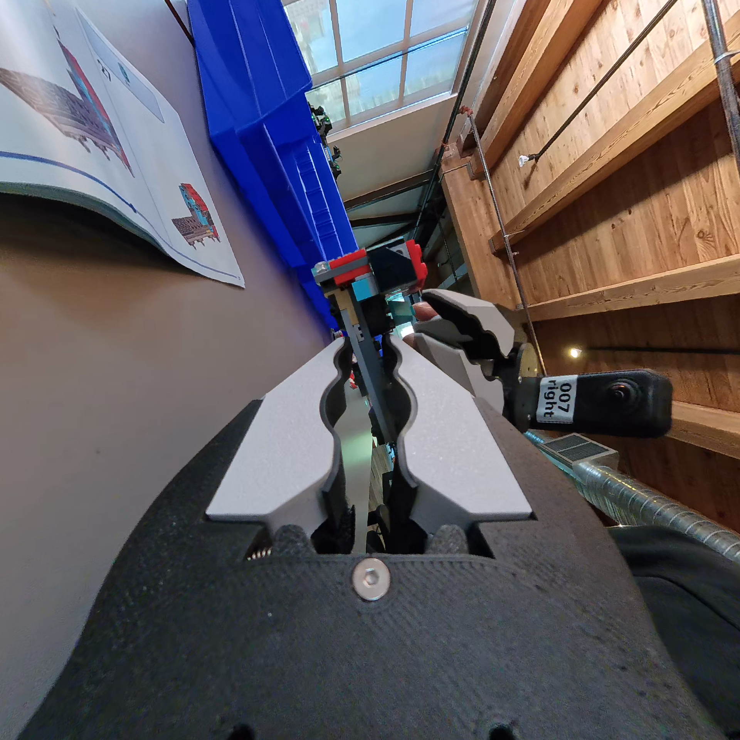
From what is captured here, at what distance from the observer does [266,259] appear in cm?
34.0

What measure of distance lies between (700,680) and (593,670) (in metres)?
0.306

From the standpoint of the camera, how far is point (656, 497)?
249.2 cm

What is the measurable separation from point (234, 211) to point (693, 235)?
3434mm

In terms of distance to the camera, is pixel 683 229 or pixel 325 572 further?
pixel 683 229

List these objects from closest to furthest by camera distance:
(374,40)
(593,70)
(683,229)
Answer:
1. (683,229)
2. (593,70)
3. (374,40)

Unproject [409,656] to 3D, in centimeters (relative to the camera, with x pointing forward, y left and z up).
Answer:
(4.2, -0.5, -3.9)

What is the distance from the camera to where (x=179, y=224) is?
175 mm

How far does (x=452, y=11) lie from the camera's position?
2895mm

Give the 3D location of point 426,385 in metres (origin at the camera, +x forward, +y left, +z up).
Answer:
(0.100, -0.018, -0.005)

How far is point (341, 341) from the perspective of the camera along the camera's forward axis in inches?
4.93

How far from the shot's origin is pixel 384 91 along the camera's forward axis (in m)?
3.591

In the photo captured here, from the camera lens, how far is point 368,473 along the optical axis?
542mm

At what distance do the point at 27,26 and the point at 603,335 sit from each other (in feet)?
14.873

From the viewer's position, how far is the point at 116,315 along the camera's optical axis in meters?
0.113

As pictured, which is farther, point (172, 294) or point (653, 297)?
point (653, 297)

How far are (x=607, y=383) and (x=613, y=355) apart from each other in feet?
14.017

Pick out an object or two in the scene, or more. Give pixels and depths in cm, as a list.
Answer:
- ceiling planks (626,214): 285.1 cm
- bright metal screw (370,579): 5.3 cm
- blue bin (256,100): 27.3 cm
